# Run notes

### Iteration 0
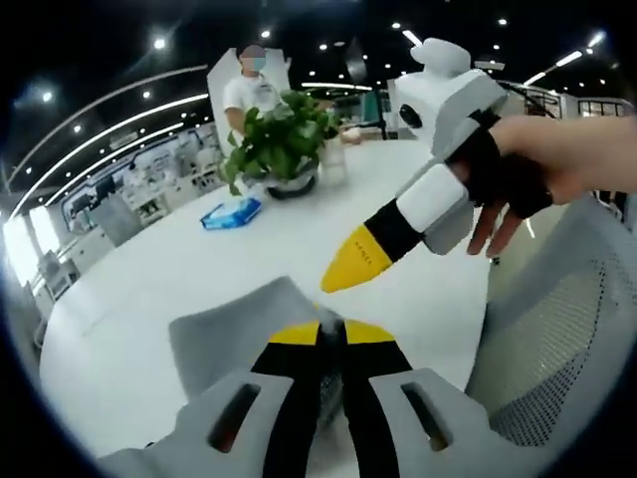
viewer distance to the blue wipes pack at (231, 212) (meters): 0.526

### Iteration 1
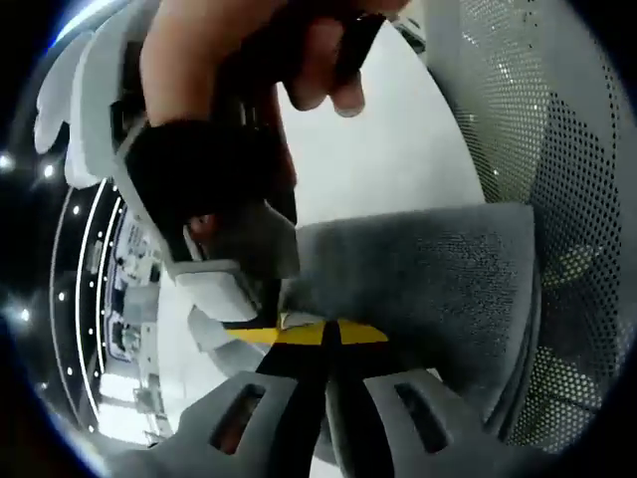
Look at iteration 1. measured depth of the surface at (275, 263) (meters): 0.077
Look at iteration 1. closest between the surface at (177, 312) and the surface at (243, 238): surface at (243, 238)
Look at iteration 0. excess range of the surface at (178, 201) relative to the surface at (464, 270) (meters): 1.911
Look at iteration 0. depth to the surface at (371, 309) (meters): 0.232
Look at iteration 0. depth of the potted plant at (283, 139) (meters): 0.503
